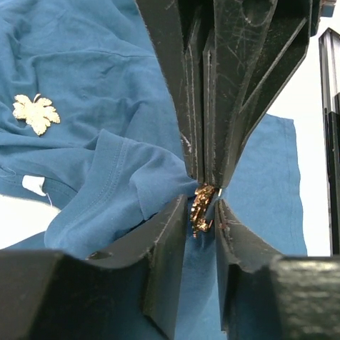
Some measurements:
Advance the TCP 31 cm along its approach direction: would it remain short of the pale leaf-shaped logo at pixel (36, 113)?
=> no
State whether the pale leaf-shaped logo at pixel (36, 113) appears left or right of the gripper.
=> Left.
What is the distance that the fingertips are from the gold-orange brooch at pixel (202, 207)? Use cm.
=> Something like 1.1 cm.
